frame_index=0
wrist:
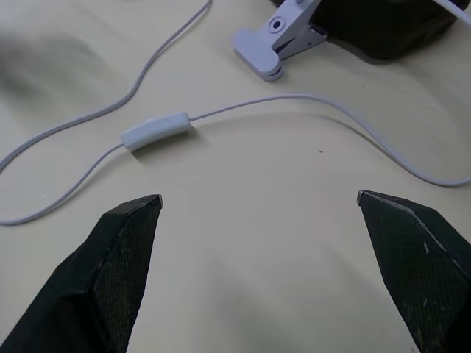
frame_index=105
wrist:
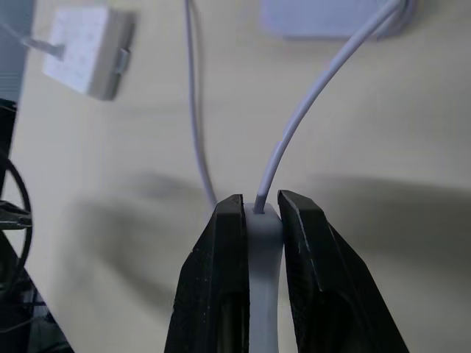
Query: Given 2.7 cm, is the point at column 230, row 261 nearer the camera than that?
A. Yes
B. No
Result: B
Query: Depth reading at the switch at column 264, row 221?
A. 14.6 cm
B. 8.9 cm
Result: B
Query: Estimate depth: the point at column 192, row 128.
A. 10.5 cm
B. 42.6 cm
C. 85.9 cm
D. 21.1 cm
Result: D
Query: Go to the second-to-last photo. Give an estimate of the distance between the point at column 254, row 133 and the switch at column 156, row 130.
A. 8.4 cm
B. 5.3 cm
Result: A
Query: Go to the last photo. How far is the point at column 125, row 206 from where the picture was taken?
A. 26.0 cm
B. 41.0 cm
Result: A
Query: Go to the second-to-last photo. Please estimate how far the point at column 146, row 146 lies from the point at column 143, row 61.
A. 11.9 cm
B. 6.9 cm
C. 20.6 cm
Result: A
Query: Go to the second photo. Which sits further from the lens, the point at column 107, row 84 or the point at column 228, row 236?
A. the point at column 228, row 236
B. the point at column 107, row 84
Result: B
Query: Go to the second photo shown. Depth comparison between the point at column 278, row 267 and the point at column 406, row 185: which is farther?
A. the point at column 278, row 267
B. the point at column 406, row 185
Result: B
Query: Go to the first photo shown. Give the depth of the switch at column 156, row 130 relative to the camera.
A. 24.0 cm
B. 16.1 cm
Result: A
